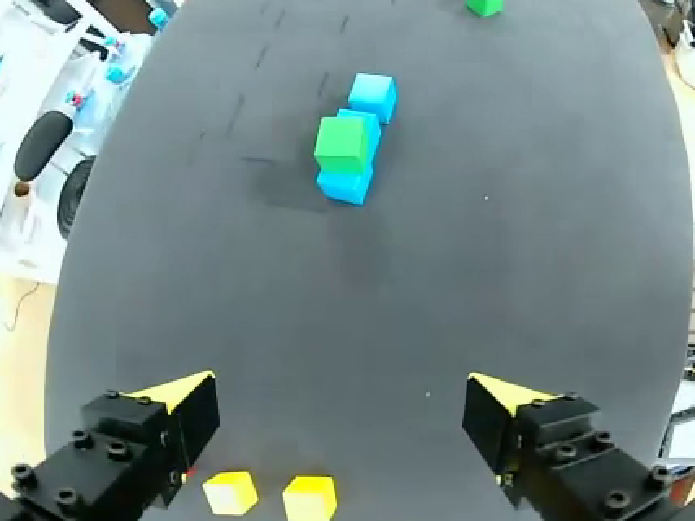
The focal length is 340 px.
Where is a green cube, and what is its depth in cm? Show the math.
Location: (340, 152)
Opposite edges: (316, 145), (367, 145)
Apparent size = 367 − 316 = 51 px
Real size ≈ 3.3 cm
Depth = focal length × real size ÷ apparent size = 340 × 3.3 ÷ 51 = 22.0 cm
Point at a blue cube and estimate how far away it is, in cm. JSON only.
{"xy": [373, 95], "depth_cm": 24.6}
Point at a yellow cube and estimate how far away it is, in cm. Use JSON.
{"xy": [311, 502], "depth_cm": 19.3}
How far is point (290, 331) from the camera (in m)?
0.26
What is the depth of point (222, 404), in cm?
25.5
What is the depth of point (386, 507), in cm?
21.0
